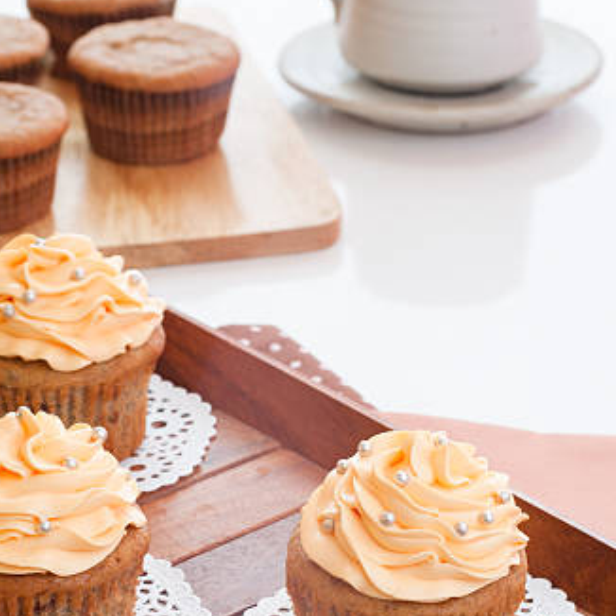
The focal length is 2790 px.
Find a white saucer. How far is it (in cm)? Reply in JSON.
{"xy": [441, 112], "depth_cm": 125.4}
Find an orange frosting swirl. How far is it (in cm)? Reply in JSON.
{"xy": [27, 497], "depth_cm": 83.8}
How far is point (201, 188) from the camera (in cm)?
122.1
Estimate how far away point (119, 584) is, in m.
0.854
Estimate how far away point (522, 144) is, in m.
1.277
